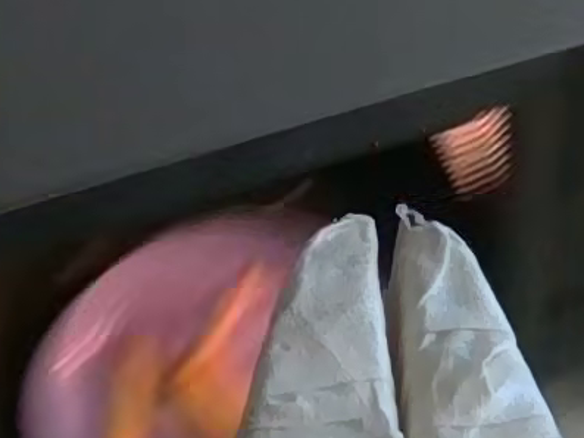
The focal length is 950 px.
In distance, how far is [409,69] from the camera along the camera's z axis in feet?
1.205

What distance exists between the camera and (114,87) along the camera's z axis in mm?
389

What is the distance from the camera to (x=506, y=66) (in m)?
0.363

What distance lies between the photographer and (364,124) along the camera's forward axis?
0.359 m

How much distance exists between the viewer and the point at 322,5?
1.304ft

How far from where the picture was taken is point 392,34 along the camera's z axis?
38.1 centimetres

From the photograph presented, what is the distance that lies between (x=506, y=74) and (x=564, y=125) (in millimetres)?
42

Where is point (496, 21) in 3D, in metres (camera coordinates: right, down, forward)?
(0.079, -0.076, 0.376)

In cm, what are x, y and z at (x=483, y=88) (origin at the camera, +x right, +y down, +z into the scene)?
(7.2, -4.9, 36.6)

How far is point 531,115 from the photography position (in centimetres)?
38.2

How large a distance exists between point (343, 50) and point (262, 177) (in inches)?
2.65

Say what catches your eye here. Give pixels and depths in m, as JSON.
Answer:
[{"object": "microwave", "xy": [227, 49], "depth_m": 0.391}]

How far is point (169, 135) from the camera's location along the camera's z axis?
36.7 cm
